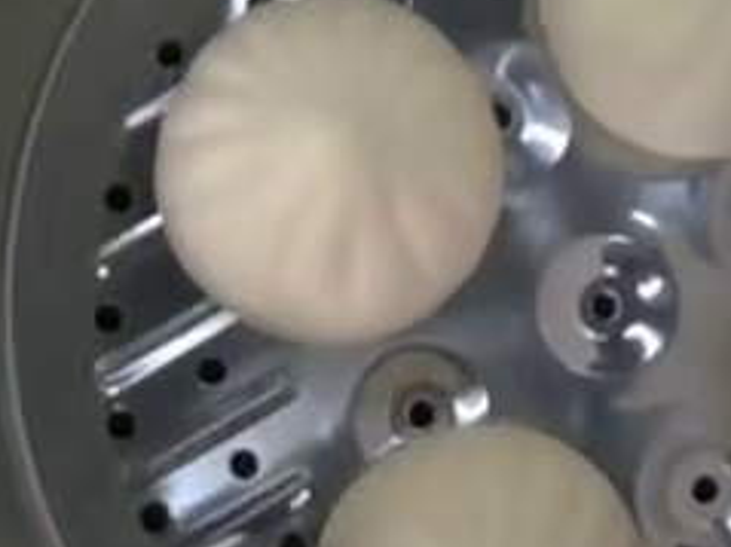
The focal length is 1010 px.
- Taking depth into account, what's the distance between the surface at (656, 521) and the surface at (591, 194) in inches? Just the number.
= 3.1
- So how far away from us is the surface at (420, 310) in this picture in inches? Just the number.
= 8.4
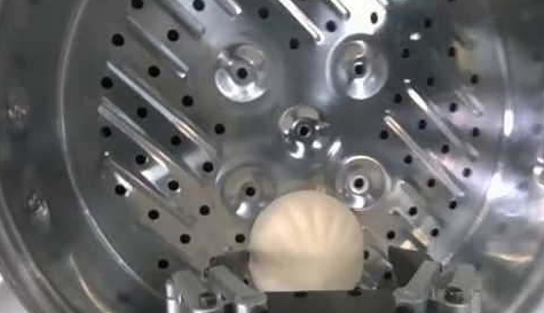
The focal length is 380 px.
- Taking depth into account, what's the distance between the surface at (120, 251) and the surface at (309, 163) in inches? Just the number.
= 5.0
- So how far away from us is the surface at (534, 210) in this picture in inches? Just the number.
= 8.2
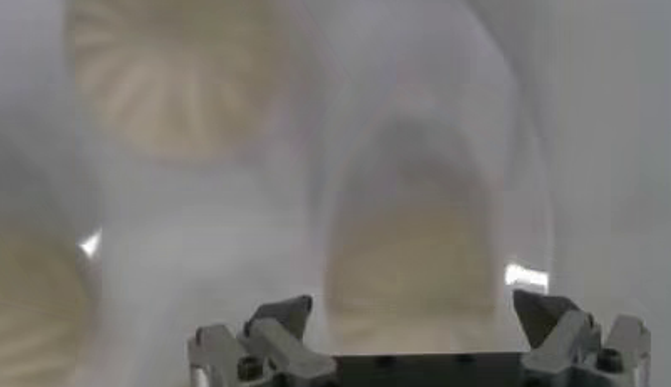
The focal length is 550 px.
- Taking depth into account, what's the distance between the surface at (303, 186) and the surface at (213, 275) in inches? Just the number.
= 2.2
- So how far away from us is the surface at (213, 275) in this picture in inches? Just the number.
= 9.9
